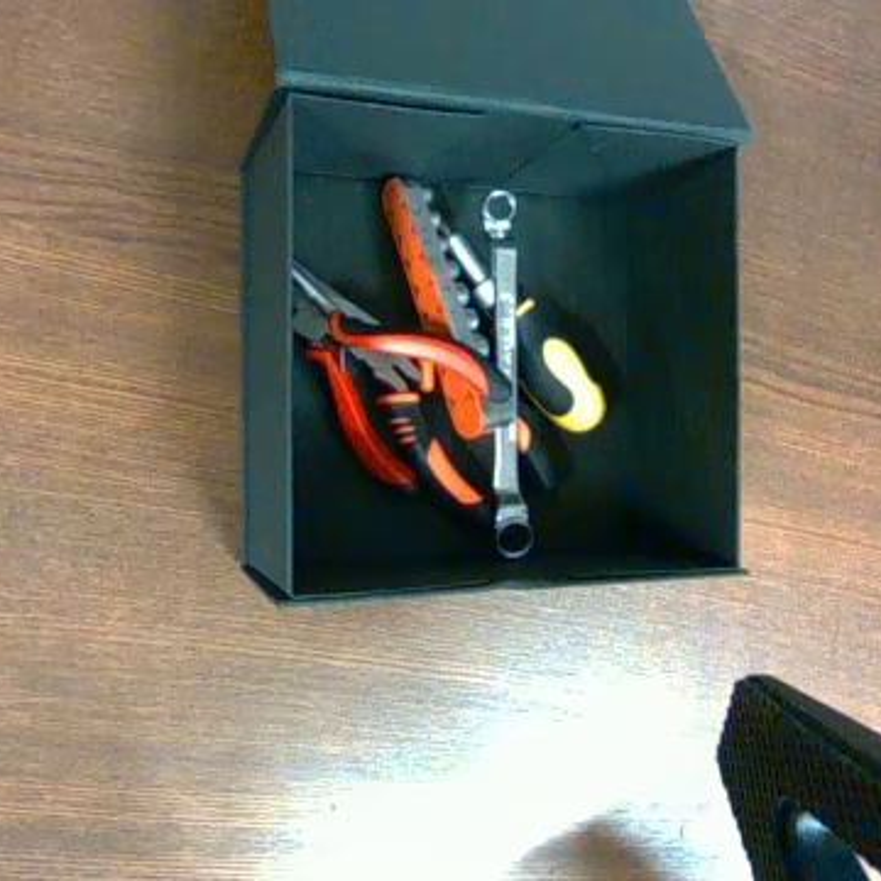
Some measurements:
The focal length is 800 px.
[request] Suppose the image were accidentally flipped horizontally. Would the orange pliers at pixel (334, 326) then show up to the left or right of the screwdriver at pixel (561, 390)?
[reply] right
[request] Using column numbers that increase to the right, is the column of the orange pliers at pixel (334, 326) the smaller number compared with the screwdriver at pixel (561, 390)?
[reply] yes
